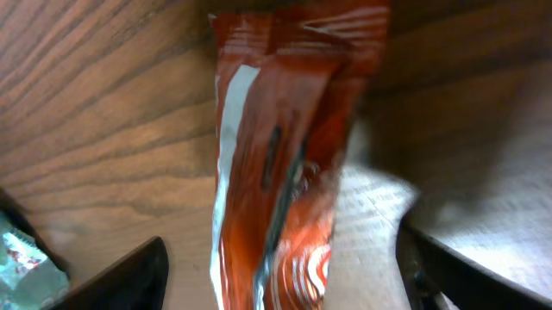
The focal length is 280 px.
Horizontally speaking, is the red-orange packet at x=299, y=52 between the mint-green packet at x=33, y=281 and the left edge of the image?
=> no
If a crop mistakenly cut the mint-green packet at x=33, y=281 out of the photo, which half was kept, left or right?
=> right
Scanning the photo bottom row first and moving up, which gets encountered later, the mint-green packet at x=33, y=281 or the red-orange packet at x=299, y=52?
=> the red-orange packet
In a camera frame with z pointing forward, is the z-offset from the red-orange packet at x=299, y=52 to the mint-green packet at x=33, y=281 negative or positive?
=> positive
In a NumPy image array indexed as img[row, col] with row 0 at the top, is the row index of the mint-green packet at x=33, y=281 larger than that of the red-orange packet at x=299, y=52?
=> yes
